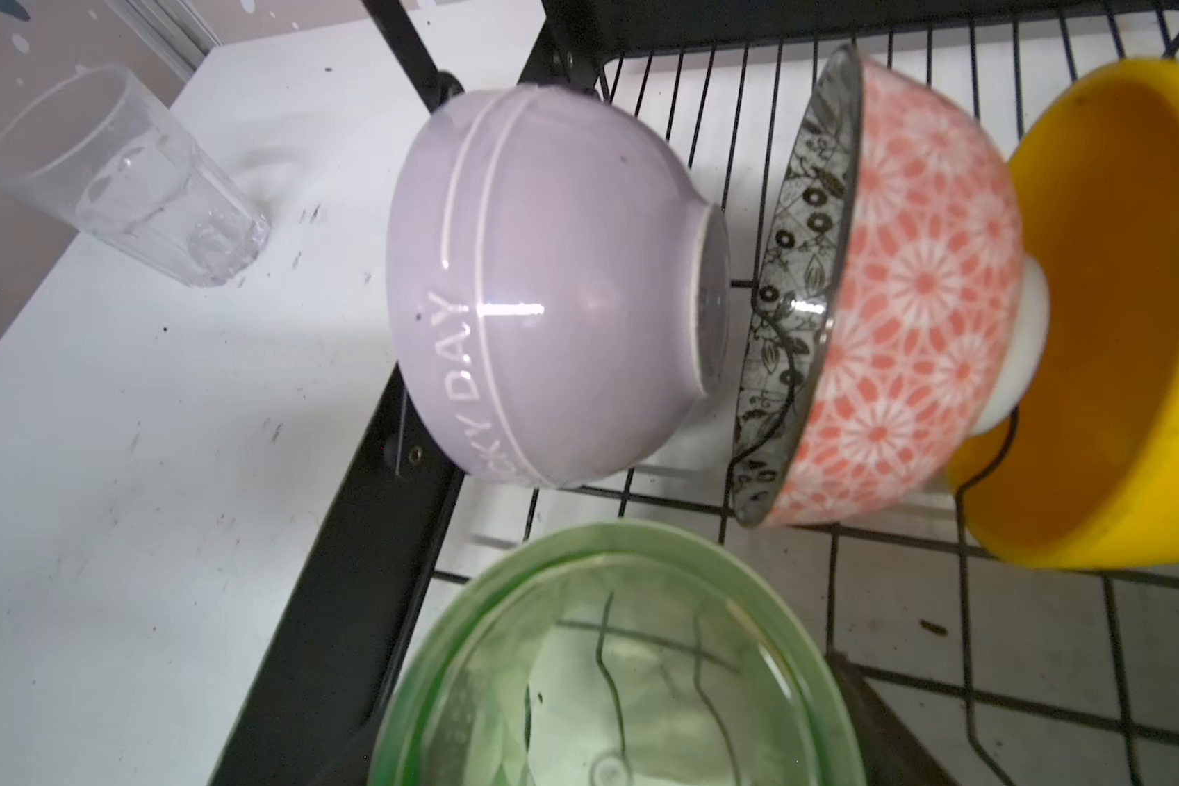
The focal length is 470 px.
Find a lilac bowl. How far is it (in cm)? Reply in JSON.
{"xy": [560, 241], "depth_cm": 10.1}
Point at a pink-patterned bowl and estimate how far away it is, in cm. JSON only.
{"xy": [888, 285], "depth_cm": 8.0}
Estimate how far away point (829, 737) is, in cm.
6.0
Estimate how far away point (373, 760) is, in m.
0.07
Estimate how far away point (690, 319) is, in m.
0.12
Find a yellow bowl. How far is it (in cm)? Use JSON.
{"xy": [1152, 464], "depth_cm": 7.9}
